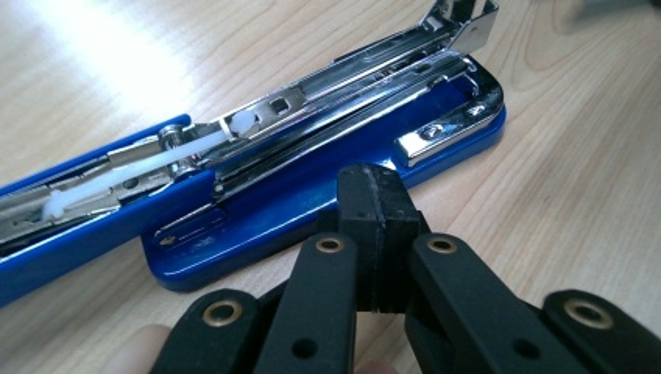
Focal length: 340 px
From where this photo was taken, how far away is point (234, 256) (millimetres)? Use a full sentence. In this image, the depth of point (234, 256) is roughly 100 millimetres.
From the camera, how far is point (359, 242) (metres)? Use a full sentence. The distance from the camera to point (359, 242) is 0.07 metres.
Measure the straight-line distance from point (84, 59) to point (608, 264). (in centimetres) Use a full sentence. The real-world distance between point (84, 59) and point (608, 264) is approximately 23 centimetres.
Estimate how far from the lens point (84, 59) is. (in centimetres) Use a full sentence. Point (84, 59) has a depth from the camera of 17 centimetres.
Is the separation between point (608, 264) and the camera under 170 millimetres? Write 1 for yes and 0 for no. 1
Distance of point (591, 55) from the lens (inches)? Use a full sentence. Seen from the camera, point (591, 55) lies at a depth of 6 inches.
